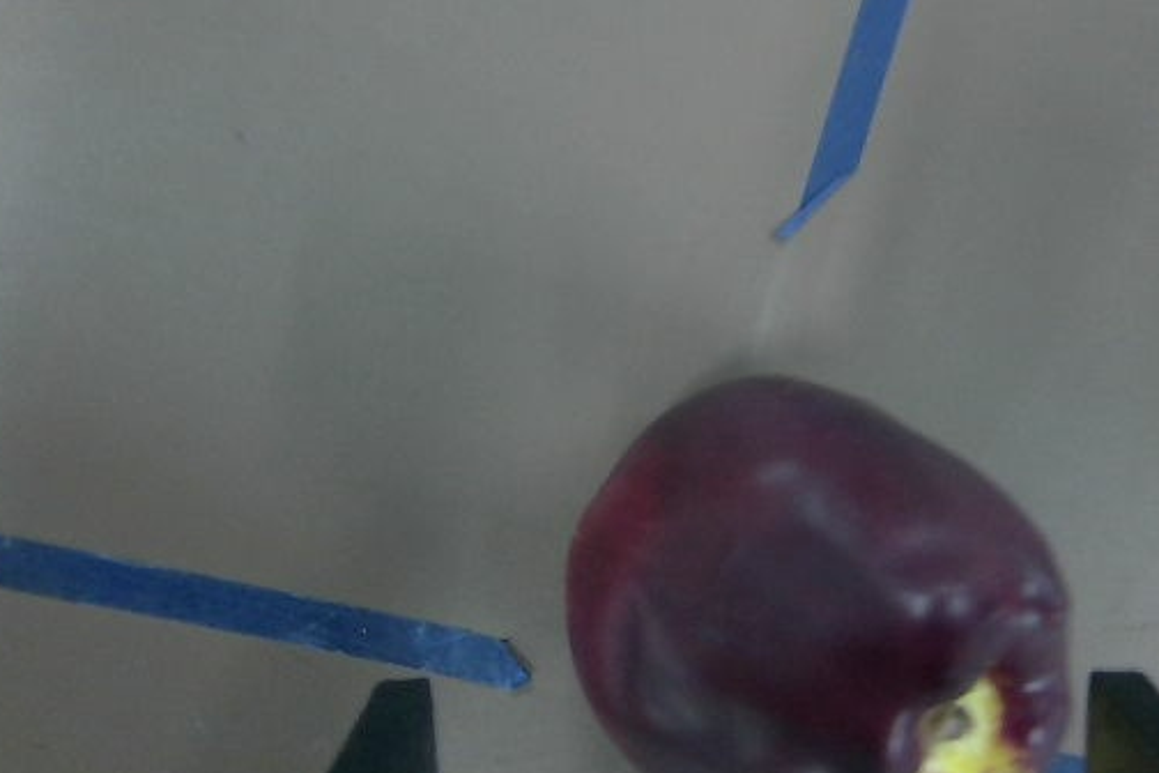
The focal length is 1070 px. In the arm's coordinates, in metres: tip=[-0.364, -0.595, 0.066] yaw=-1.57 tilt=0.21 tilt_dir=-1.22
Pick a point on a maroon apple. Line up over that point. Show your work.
Maroon apple: pixel (815, 553)
Going straight down, the gripper lands at: (719, 648)
Offset right in the image: about 0.018 m
Offset up in the image: about 0.015 m
Image right, in the arm's axes = (cos(yaw), sin(yaw)) = (cos(-1.57), sin(-1.57)) = (0.001, -1.000)
Image up, in the arm's axes = (-sin(yaw), cos(yaw)) = (1.000, 0.001)
Move = offset right * image right + offset up * image up = 0.018 * (0.001, -1.000) + 0.015 * (1.000, 0.001) = (0.015, -0.018) m
Goal = tip + move = (-0.364, -0.595) + (0.015, -0.018) = (-0.349, -0.613) m
Distance to move = sqrt(0.015^2 + (-0.018)^2) = 0.023 m
Lined up already (within 0.02 m)? 0.023 >= 0.02, so no
